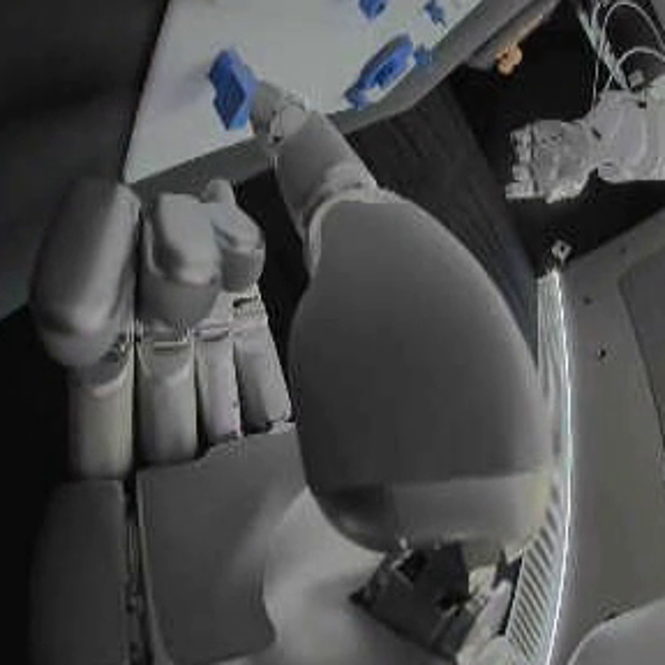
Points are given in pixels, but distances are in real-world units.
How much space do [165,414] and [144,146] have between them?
113 mm

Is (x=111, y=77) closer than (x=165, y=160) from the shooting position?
Yes

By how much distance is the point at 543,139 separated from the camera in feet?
1.036

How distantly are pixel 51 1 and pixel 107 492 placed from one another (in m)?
0.113

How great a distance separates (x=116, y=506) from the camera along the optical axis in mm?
68

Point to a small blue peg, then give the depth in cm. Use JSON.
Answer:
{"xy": [232, 81], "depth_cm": 10.8}

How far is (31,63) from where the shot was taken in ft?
0.158

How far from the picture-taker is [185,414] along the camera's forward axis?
94mm

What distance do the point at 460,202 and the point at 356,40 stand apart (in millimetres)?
1820

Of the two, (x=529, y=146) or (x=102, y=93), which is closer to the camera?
(x=102, y=93)

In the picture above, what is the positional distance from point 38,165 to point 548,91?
329.4 cm

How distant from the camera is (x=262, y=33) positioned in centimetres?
11.4

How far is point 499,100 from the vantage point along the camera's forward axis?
2361mm

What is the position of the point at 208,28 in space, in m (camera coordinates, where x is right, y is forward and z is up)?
(-0.047, 0.089, 0.094)

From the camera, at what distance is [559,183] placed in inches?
12.28

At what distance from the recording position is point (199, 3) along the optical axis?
74 millimetres

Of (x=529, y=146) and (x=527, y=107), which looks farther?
(x=527, y=107)

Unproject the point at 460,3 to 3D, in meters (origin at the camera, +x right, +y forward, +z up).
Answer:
(0.135, 0.213, 0.241)
